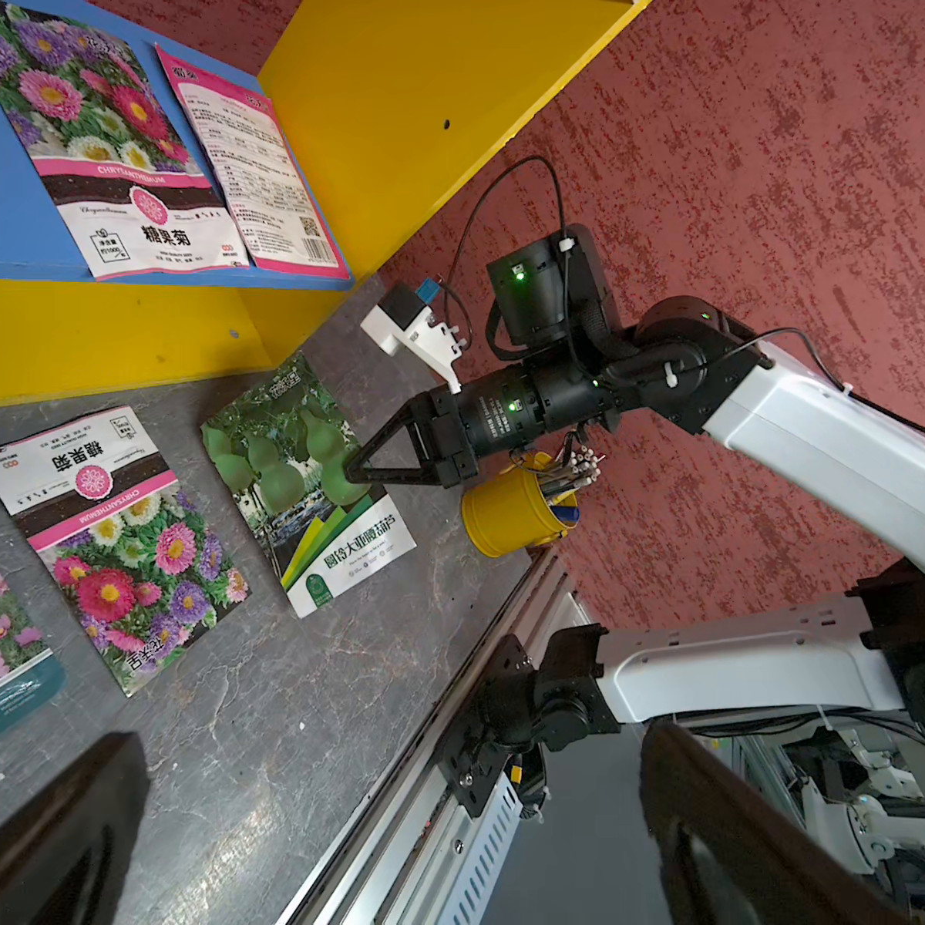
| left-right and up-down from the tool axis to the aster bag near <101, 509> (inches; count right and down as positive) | -8, 4 |
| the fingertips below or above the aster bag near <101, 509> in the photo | below |
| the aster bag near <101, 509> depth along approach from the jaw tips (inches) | 10 |
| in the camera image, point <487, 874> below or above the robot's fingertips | below |
